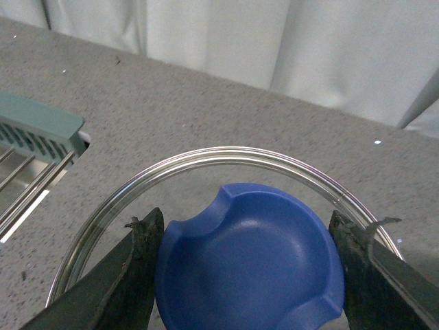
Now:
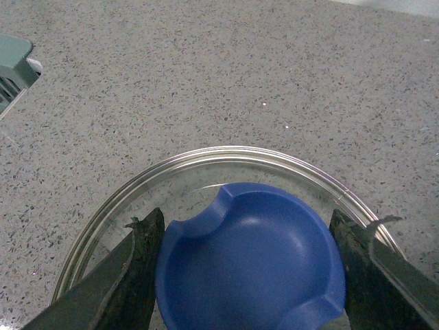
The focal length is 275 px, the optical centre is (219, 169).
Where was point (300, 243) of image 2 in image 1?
moved
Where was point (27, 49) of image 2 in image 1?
[79, 124]
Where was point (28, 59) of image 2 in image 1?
[80, 132]
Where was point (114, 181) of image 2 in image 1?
hidden
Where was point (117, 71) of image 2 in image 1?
[148, 149]
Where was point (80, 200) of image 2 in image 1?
hidden
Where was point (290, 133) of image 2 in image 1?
hidden
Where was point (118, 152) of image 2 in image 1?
hidden
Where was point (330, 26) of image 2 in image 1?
[309, 125]
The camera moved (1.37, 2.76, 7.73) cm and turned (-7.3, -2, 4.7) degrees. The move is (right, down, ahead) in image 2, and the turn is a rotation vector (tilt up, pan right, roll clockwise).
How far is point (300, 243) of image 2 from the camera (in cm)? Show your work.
In image 1: it moved, so can't triangulate
Depth by eye ~ 9.1 cm
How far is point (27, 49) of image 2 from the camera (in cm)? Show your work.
In image 1: (79, 124)
Lens distortion: small
With the camera's turn undone = (79, 124) rotated by (7.3, 2, -4.7) degrees = (83, 100)
Disparity in x = 83 - 27 = 56 px
Pixels from centre = 83 - 219 = -136 px
Depth = (focal length * move right - pixels from centre * move ahead) / disparity = (275 * 1.37 - (-136) * 7.73) / 56 = (376.75 - (-1051.28)) / 56 = 1428.03 / 56 = 25.5 cm
